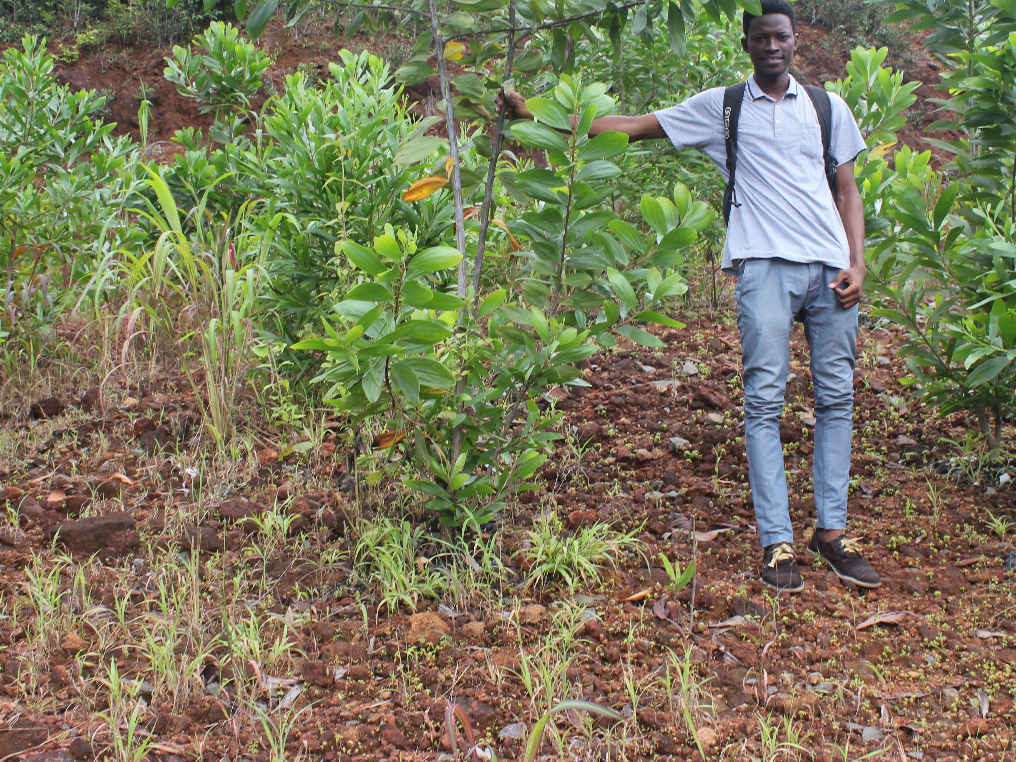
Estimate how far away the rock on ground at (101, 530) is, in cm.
258.0
